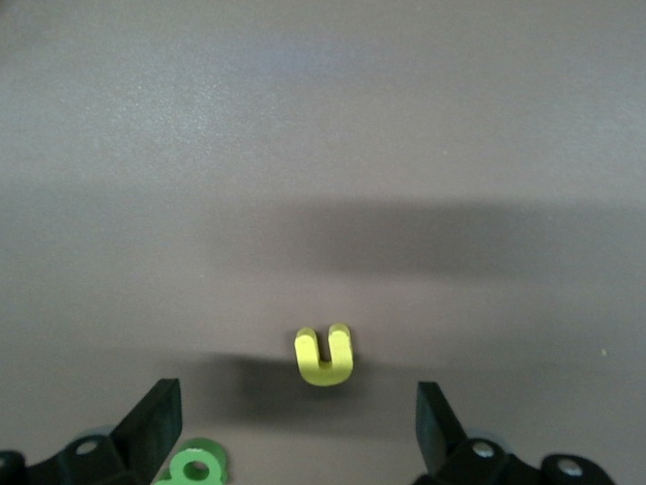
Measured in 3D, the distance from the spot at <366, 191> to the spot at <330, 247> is 27 mm.
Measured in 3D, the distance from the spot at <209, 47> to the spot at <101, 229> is 87 mm.
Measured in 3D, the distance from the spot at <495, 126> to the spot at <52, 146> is 180 mm.
